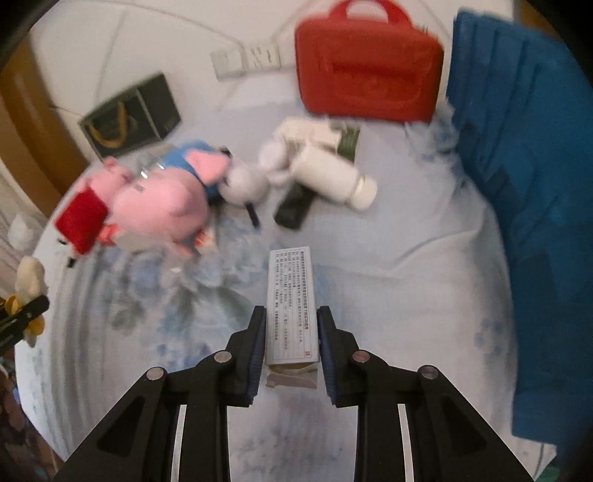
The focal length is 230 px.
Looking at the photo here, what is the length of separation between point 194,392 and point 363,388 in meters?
0.052

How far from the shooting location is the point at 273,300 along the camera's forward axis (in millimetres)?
115

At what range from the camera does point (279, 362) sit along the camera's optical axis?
92 millimetres

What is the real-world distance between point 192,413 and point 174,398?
0.017m

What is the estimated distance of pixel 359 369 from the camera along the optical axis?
66 millimetres

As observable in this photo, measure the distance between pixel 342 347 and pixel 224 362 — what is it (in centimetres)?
4.4

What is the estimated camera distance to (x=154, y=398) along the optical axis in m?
0.048

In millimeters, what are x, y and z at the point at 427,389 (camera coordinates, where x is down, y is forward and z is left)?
(43, 52, -42)

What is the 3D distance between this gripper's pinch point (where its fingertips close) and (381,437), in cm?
9.3

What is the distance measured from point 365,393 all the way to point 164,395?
0.063m

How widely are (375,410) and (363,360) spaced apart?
2.3 cm

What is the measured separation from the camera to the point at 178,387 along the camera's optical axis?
0.058m

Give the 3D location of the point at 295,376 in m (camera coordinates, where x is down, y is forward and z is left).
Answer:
(0.061, 0.099, -0.001)

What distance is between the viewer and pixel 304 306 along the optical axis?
4.32 inches

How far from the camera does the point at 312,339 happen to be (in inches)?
3.78

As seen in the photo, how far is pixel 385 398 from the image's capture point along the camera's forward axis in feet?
0.169

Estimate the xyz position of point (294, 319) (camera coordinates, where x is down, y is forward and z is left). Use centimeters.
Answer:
(3.2, 10.5, -0.1)

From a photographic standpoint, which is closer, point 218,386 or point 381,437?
point 381,437

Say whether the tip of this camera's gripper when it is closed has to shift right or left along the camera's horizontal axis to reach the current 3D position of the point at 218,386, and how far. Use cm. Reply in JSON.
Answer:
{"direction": "left", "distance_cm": 2.4}

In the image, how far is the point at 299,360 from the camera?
0.297 feet
